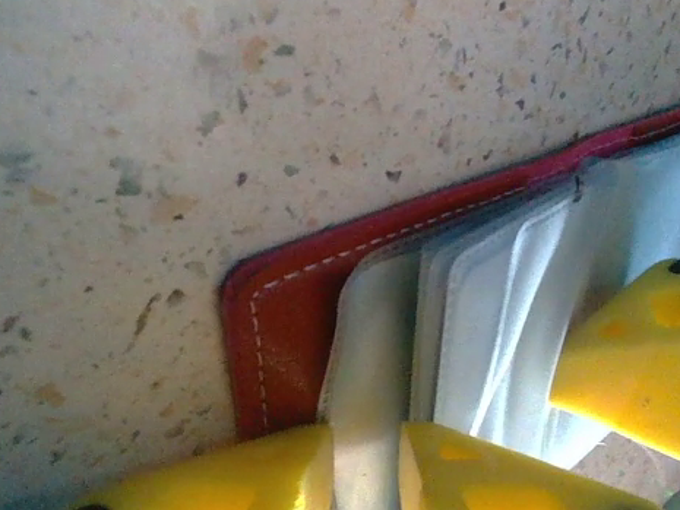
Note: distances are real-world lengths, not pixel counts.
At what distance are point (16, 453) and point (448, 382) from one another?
61mm

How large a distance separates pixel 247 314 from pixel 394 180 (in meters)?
0.029

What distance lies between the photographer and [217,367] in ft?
0.252

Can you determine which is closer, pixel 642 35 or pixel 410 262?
pixel 410 262

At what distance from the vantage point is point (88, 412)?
0.219ft

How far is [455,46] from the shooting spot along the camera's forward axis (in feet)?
0.273

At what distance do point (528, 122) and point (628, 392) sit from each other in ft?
0.211

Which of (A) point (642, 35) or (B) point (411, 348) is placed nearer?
(B) point (411, 348)

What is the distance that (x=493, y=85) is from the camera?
0.092 metres

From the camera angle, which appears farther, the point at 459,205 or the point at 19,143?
the point at 459,205

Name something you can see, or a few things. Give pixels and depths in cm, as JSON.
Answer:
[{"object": "card holder", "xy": [272, 329], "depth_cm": 7.8}]

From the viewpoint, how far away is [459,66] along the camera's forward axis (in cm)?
8.5

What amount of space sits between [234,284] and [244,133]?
19mm

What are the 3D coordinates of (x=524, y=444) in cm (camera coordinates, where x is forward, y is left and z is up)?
(13.3, -4.3, -4.4)

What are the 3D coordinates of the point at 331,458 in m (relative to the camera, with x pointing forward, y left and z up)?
(0.088, 0.001, -0.031)

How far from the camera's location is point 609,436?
209 millimetres

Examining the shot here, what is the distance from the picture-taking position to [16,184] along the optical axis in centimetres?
5.3

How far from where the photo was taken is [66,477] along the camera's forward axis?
68mm
